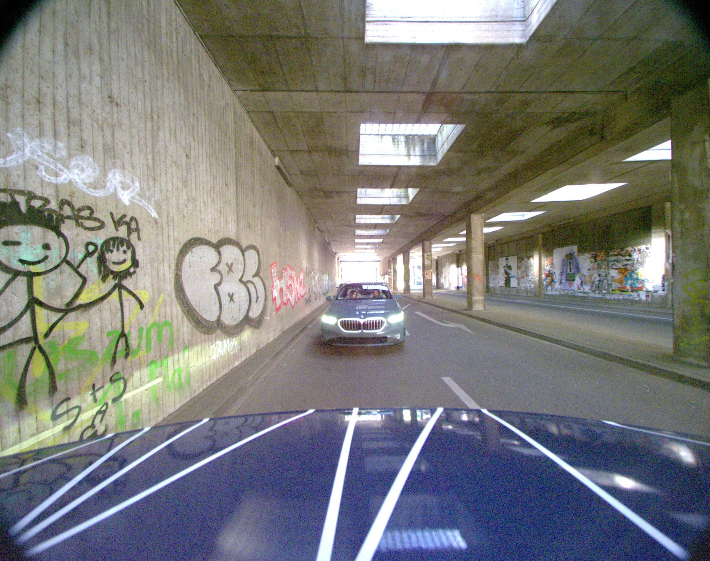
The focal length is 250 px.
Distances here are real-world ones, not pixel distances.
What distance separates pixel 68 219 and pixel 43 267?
41 centimetres

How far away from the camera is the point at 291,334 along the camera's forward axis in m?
7.78

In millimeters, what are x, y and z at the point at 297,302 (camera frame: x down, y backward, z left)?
(737, -9485, 2229)

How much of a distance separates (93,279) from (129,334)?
59cm

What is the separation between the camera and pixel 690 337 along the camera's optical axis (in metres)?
3.68

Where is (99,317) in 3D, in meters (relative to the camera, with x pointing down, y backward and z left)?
(0.29, -2.10, 2.16)

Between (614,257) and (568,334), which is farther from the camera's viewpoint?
(614,257)

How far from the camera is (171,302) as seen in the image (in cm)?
289

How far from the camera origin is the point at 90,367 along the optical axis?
6.58ft

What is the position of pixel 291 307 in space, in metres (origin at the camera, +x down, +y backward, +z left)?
(0.82, -8.43, 2.20)

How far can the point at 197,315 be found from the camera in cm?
339

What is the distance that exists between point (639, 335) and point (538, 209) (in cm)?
750

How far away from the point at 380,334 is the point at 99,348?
3980 millimetres

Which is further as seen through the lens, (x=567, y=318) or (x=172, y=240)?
(x=567, y=318)

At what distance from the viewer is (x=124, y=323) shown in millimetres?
2311

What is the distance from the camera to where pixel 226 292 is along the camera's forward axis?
4.21 metres

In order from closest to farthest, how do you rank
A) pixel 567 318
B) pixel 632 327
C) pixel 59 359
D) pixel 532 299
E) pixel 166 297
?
pixel 59 359 → pixel 166 297 → pixel 632 327 → pixel 567 318 → pixel 532 299

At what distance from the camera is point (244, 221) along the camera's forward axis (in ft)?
16.2

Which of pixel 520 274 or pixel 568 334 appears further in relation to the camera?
pixel 520 274

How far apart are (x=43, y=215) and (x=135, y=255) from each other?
2.42ft

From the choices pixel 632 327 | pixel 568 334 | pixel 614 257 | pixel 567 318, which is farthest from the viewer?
pixel 614 257

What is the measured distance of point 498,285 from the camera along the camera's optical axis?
76.0ft

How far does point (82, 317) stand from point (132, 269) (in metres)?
0.62
